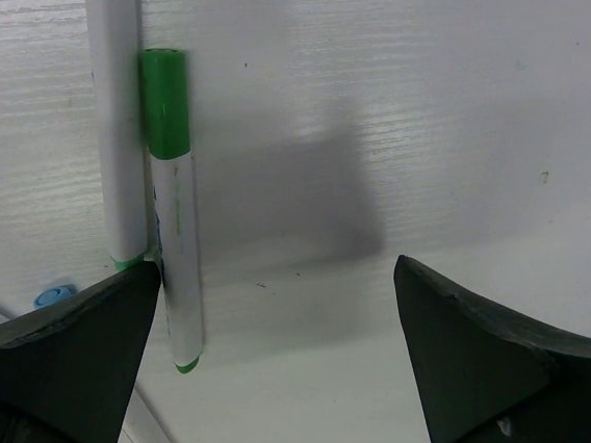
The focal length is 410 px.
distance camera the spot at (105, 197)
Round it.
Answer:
13cm
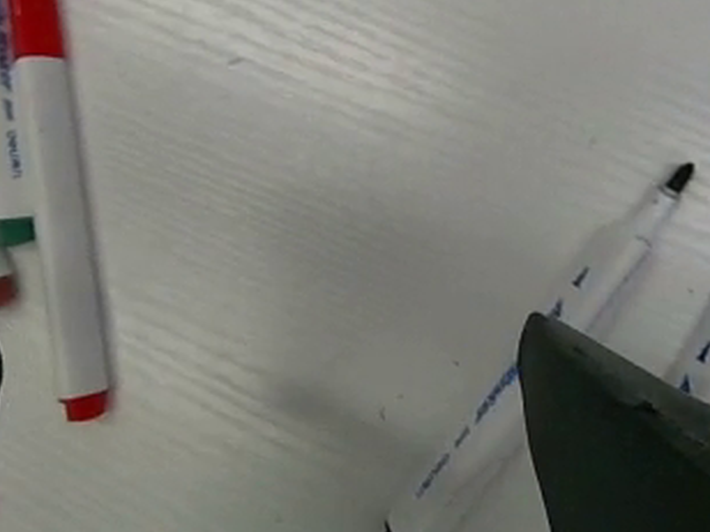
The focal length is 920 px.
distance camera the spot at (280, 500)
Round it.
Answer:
23cm
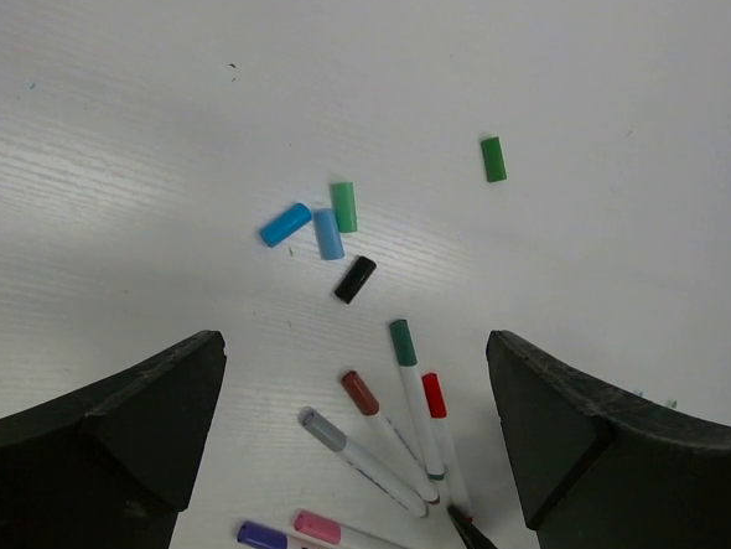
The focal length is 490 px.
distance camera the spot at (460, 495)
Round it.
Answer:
36cm
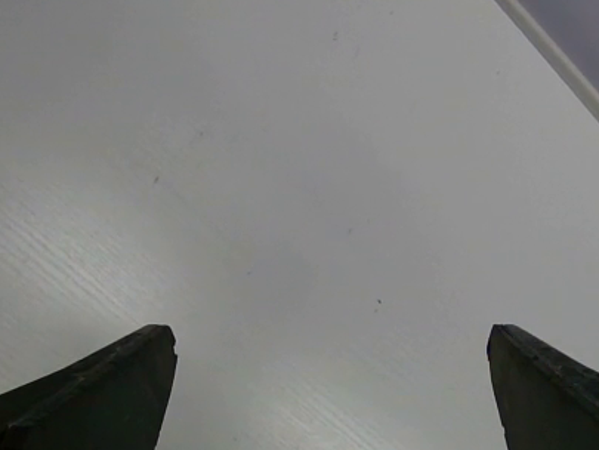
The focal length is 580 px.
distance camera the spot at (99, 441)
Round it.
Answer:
11cm
